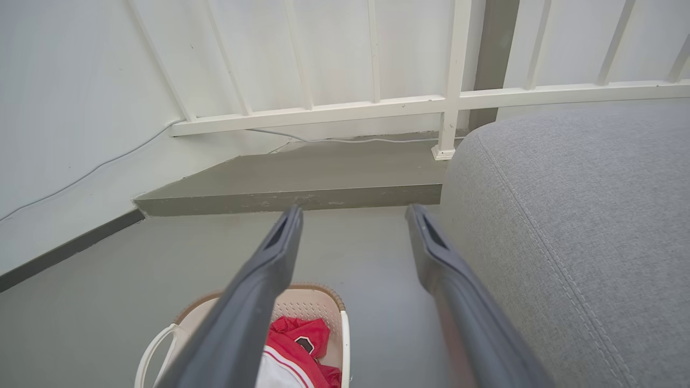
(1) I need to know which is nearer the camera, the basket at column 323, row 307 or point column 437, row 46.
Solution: the basket at column 323, row 307
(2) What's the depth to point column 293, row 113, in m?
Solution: 0.761 m
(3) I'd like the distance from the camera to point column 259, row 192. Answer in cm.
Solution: 78.3 cm
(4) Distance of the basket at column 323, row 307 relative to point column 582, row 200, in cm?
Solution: 38.8 cm
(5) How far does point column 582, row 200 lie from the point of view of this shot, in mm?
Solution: 247 mm
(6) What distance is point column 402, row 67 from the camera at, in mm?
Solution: 884 mm
